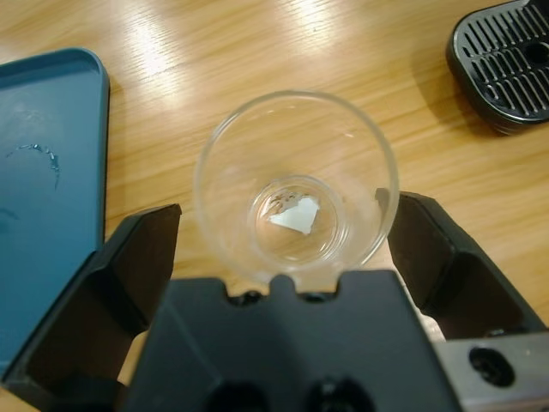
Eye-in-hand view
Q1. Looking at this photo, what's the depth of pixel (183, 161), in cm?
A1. 18.3cm

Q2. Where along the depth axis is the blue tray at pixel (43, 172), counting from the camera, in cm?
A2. 18.8cm

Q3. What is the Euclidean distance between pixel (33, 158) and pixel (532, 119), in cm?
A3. 33.8cm

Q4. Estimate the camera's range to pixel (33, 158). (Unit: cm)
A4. 19.1cm

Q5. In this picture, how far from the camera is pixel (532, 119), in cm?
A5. 14.3cm

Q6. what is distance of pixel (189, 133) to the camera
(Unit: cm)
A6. 18.7cm

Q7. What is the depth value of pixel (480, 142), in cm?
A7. 16.9cm

